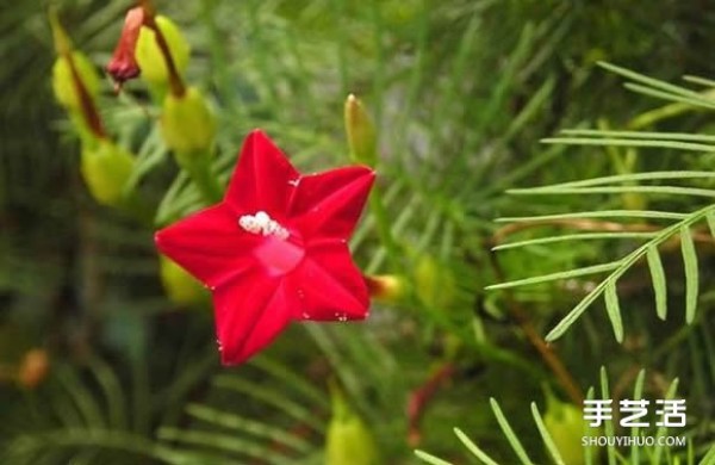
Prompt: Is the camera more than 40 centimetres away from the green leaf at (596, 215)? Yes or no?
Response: no

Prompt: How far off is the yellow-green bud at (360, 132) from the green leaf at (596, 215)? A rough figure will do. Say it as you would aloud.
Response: four centimetres

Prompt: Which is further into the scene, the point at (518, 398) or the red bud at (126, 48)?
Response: the point at (518, 398)

